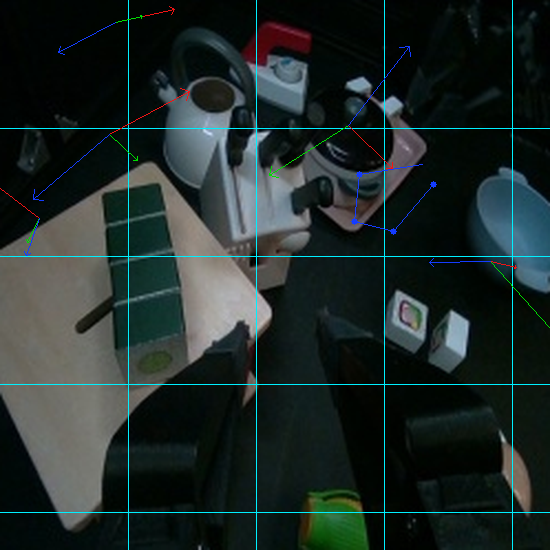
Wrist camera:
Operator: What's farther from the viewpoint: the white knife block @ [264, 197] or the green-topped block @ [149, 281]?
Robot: the white knife block
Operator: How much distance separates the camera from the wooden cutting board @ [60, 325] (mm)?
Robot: around 255 mm
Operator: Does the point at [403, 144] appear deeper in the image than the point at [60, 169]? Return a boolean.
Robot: true
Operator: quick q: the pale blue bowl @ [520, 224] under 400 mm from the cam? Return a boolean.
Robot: false
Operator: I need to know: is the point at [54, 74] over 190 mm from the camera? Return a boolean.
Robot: true
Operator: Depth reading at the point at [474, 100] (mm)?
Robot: around 291 mm
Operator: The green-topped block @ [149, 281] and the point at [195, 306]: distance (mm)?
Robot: around 44 mm
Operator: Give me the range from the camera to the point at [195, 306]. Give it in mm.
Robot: around 274 mm
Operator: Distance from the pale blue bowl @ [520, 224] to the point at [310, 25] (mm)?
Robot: around 478 mm
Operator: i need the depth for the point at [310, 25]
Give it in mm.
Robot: around 701 mm
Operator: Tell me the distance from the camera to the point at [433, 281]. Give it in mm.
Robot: around 453 mm
